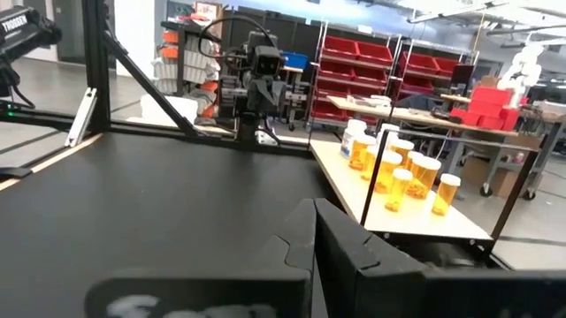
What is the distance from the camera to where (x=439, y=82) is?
450.3 centimetres

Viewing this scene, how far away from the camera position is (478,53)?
14.910 feet

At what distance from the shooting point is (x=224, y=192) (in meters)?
0.505

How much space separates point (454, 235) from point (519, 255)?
7.541ft

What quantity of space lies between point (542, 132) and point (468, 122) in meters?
1.098

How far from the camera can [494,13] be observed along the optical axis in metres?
4.220

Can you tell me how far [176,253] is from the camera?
34.1 cm

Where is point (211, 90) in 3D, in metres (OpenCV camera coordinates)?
(-0.748, -0.723, 2.961)

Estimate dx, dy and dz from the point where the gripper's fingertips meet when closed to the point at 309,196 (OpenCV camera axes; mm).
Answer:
(37, 51, 435)

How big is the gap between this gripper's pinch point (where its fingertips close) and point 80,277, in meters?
0.298

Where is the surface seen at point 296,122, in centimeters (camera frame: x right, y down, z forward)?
(20.6, -61.4, 464.2)

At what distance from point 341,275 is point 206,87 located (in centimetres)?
304.3

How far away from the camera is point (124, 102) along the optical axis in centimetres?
390.4

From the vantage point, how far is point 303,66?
4089 mm

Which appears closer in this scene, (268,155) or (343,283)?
(343,283)

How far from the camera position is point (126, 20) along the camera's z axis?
4.124m

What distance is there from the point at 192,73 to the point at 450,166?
2.929 m

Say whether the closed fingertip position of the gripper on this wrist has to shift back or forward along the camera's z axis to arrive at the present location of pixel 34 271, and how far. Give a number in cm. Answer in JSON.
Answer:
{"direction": "forward", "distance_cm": 17.6}

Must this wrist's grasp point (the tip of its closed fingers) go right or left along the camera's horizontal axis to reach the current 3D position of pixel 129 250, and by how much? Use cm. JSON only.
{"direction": "left", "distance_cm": 19.2}

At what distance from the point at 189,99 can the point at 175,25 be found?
62.1 centimetres

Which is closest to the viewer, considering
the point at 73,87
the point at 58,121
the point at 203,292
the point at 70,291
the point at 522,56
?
the point at 203,292

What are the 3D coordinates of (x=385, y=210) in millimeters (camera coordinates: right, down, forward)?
(155, 77, 437)

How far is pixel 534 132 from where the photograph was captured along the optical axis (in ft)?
9.826

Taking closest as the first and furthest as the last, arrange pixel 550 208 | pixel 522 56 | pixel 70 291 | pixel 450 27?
pixel 70 291 → pixel 522 56 → pixel 550 208 → pixel 450 27

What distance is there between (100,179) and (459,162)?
13.215ft

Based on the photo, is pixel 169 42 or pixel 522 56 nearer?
pixel 169 42
